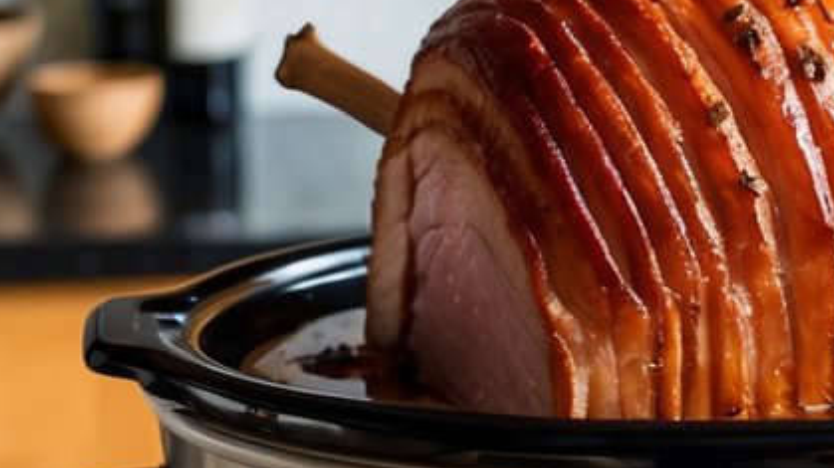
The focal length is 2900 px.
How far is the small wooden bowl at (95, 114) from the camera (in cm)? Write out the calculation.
Opposite edges: (28, 93), (165, 93)
Actual span ≈ 12.7 cm
Span in the image = 165 − 28 = 137 px
Depth = focal length × actual span ÷ span in the image = 2900 × 12.7 ÷ 137 = 268.8 cm
